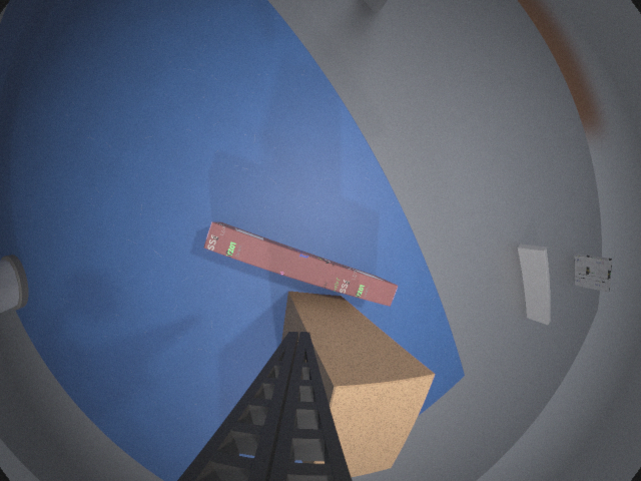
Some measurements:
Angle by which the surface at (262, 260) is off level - 0°
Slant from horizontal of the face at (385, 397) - 0°
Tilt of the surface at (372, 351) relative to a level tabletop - 90°
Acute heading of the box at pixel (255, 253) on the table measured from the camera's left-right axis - 20°
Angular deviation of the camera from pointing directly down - 15°
